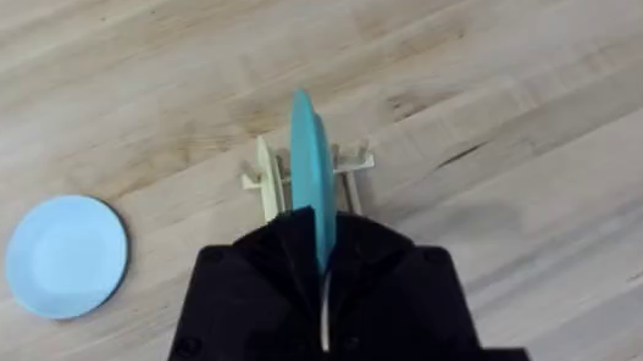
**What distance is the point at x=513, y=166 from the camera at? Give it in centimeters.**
43.4 centimeters

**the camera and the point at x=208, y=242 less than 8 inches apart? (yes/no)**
No

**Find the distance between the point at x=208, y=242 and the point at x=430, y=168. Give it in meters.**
0.225 meters

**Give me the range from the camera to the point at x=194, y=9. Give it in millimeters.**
479 millimeters

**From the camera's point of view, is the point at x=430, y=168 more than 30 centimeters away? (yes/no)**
Yes

